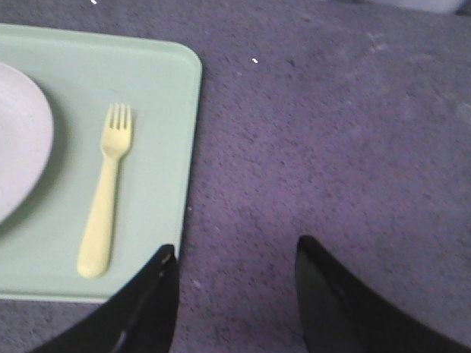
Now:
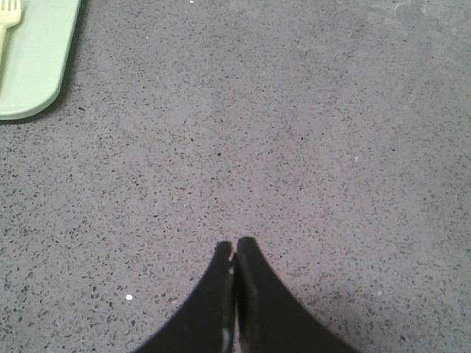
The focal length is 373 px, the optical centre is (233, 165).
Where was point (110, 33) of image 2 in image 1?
[225, 170]
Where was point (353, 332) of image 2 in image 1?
out of view
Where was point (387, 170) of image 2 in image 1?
out of view
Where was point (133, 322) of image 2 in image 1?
out of view
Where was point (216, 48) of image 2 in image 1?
[340, 204]
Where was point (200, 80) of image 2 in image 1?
hidden
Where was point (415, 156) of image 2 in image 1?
out of view
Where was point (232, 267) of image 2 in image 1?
on the gripper
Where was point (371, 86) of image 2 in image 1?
out of view
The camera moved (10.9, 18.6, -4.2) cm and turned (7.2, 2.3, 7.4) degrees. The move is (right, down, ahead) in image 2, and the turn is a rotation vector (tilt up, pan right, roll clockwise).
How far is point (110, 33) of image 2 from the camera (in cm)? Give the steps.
Same point in image 1: (225, 170)
Lens distortion: small
With the camera's turn undone = (225, 170) rotated by (-7.2, -2.3, -7.4) degrees = (214, 219)
Disparity in y = 219 - 33 = 186 px
Pixels from centre = 219 - 165 = 54 px
Depth = (focal length * move down - pixels from centre * move ahead) / disparity = (373 * 18.6 - 54 * (-4.2)) / 186 = (6937.8 - (-226.8)) / 186 = 7164.6 / 186 = 38.5 cm
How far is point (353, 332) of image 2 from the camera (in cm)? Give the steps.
Same point in image 1: out of view, so can't triangulate
Estimated depth ≈ 23.0 cm
